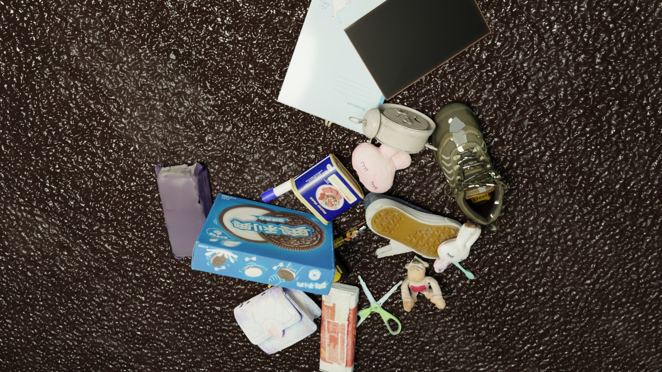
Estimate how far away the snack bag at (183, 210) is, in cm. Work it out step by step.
Edge pixels: (176, 165), (190, 256)
Physical size across the line of sight ≈ 18.3 cm
Size in the image = √((190 - 176)² + (256 - 165)²) = 92 px
Focal length ≈ 470 px
Distance from the camera = focal length × physical size / size in the image = 470 × 18.3 / 92 = 93.5 cm
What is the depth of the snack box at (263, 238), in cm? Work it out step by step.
Edge pixels: (195, 242), (334, 270)
Physical size across the line of sight ≈ 26.0 cm
Size in the image = √((334 - 195)² + (270 - 242)²) = 142 px
Distance from the camera = focal length × physical size / size in the image = 470 × 26.0 / 142 = 86.1 cm
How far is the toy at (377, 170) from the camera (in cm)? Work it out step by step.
Edge pixels: (351, 161), (411, 161)
Physical size across the line of sight ≈ 11.2 cm
Size in the image = 411 - 351 = 60 px
Distance from the camera = focal length × physical size / size in the image = 470 × 11.2 / 60 = 87.7 cm
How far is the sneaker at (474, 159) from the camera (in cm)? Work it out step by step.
Edge pixels: (440, 108), (494, 230)
Physical size across the line of sight ≈ 23.4 cm
Size in the image = √((494 - 440)² + (230 - 108)²) = 133 px
Distance from the camera = focal length × physical size / size in the image = 470 × 23.4 / 133 = 82.7 cm
